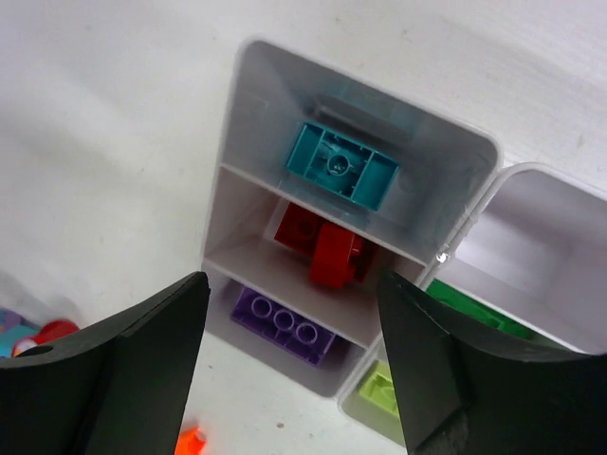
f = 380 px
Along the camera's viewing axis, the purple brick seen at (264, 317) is 0.230 m out.
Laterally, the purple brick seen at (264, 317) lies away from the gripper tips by 0.020 m to the left.
